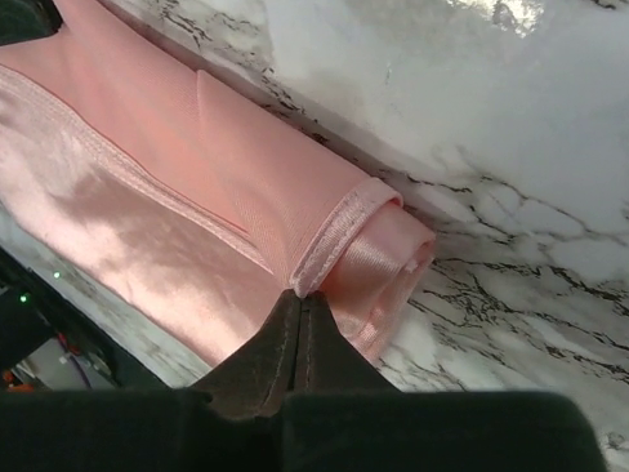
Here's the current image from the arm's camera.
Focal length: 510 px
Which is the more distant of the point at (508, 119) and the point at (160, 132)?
point at (160, 132)
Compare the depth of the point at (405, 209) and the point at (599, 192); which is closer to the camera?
point at (599, 192)
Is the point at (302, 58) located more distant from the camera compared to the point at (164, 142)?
nope
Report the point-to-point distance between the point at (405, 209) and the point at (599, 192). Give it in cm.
4.9
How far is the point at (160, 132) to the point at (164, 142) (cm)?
0.4
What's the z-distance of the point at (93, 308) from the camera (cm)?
41.1
